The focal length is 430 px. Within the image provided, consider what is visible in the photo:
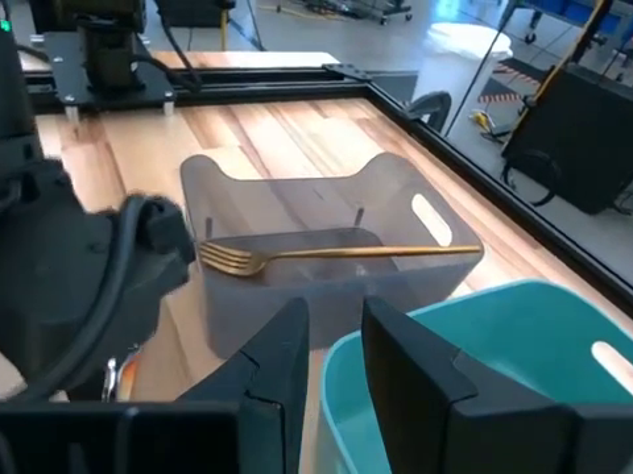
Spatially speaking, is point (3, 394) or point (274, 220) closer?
point (3, 394)

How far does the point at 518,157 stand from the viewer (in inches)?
89.72

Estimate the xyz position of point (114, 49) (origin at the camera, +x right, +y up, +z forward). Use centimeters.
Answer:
(-22.4, 20.8, 46.2)

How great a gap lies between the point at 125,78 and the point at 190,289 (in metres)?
0.305

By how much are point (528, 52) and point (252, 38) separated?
2213 millimetres

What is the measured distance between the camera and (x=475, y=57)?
2.007m

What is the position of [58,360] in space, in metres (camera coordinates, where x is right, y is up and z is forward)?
(-0.085, -0.041, 0.137)

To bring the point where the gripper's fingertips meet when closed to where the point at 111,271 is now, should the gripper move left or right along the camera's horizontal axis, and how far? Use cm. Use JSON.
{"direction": "left", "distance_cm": 7.7}

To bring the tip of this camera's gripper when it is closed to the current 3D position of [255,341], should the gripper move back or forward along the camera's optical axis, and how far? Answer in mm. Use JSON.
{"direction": "back", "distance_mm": 31}

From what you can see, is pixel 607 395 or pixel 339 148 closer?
pixel 607 395

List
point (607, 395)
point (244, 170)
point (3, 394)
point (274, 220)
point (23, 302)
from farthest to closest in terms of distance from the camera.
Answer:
point (244, 170) > point (274, 220) > point (607, 395) > point (3, 394) > point (23, 302)

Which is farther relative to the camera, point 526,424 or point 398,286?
point 398,286

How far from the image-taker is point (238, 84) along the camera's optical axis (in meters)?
0.583

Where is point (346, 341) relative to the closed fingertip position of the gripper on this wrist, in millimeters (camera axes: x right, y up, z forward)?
(9, -35, 110)

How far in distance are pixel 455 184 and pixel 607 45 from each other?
3.365 m

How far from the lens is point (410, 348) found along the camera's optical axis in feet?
0.256

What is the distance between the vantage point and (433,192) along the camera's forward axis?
368 millimetres

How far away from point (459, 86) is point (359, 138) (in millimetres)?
1854

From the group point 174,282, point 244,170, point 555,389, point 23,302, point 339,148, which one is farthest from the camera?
point 339,148

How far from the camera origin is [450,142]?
57.5 cm

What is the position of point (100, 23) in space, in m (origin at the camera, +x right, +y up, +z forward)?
(-0.228, 0.226, 0.439)

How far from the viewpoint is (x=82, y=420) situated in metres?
0.034

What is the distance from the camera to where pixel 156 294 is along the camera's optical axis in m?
0.159

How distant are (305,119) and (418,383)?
539 millimetres

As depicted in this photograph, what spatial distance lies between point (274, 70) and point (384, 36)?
3739 mm

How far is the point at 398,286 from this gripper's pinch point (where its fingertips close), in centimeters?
18.5

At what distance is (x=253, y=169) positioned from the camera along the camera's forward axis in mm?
462
